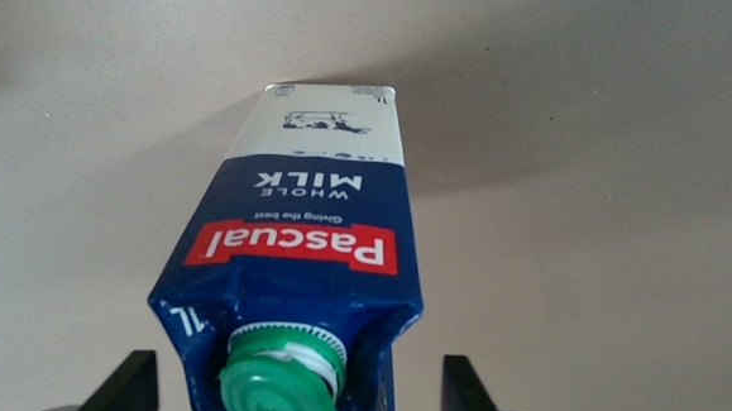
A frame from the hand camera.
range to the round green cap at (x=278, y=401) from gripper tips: 53 mm
